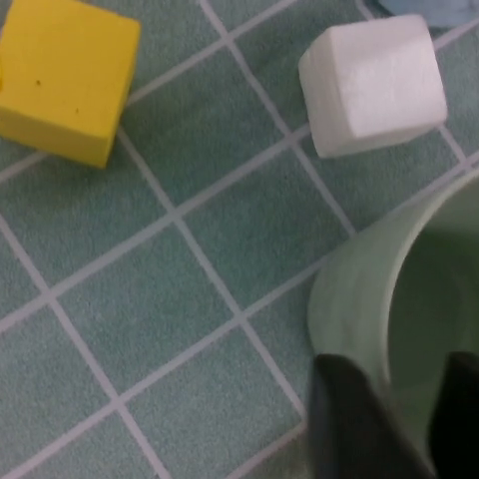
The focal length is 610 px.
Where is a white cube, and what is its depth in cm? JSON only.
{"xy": [368, 74], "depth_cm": 19.0}
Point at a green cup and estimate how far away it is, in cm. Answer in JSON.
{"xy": [386, 293], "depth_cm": 12.8}
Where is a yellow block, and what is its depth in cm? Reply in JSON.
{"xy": [62, 69], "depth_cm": 17.7}
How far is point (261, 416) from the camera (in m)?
0.204
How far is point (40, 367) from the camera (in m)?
0.199
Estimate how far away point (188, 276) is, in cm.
20.9
